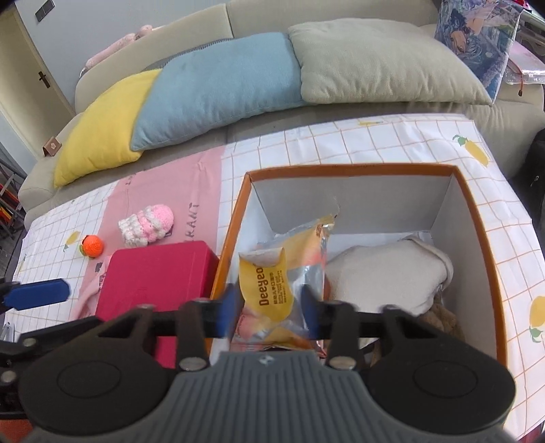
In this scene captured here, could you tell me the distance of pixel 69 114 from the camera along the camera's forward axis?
2076 mm

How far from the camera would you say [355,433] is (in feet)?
0.107

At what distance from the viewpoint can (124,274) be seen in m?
0.209

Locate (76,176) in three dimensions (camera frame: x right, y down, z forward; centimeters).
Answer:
(-58.2, -15.9, 59.9)

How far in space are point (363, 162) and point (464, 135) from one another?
9.33 inches

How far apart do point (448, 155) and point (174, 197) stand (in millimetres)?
483

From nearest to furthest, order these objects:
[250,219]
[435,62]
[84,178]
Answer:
[250,219] < [435,62] < [84,178]

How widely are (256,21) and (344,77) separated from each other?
744 millimetres

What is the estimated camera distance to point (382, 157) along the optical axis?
36.5 centimetres

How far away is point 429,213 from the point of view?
247mm

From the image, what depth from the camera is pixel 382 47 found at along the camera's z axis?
1.294 ft

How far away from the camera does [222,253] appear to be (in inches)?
7.71

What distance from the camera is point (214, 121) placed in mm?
500

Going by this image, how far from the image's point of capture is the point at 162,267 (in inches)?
7.93

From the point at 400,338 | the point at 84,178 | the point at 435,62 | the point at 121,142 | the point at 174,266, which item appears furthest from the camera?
the point at 84,178

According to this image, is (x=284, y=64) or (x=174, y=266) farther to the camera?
(x=284, y=64)

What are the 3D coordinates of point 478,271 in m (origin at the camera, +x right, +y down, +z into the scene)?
(0.167, 0.033, 0.150)

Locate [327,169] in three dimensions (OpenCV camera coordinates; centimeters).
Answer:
(5.4, -5.4, 22.6)

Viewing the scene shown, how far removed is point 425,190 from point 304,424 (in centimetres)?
25.1

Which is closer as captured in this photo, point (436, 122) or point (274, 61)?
point (436, 122)

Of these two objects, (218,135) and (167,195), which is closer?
(167,195)

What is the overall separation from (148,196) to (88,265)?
7.33 inches

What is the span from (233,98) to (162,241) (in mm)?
309
